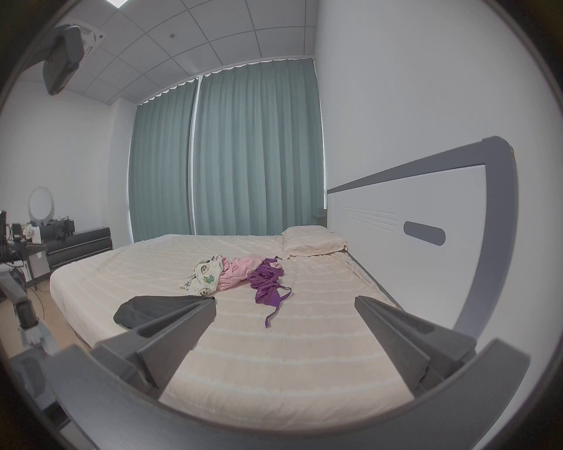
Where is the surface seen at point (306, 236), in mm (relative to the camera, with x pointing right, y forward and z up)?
(174, 1016, -75)

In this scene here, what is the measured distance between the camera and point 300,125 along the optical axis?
66.64 inches

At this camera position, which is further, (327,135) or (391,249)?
(327,135)

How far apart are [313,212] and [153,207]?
2501 millimetres

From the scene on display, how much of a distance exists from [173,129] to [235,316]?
2.704 meters

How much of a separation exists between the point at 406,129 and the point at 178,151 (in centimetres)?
254.9

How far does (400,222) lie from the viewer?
399 millimetres

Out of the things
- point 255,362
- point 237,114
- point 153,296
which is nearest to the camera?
point 255,362

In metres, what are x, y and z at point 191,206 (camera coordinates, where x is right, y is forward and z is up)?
(-1.263, 1.948, 0.269)

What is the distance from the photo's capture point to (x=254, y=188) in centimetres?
185.8

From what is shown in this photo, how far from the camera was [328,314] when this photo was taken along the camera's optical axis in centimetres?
42.1

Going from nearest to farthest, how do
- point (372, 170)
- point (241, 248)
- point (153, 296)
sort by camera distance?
point (153, 296)
point (372, 170)
point (241, 248)

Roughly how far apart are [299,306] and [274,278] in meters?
0.172

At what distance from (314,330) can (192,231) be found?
215.8 centimetres

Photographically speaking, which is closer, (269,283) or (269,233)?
(269,283)

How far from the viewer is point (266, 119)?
1.707 metres

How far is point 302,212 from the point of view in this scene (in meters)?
1.909

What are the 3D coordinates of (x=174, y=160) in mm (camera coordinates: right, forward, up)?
(-1595, 1865, 973)

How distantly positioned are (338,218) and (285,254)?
0.499 meters

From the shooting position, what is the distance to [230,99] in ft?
5.533

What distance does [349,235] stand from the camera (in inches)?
34.12

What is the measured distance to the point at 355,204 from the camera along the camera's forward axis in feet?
2.588

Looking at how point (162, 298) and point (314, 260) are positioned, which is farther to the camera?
point (314, 260)
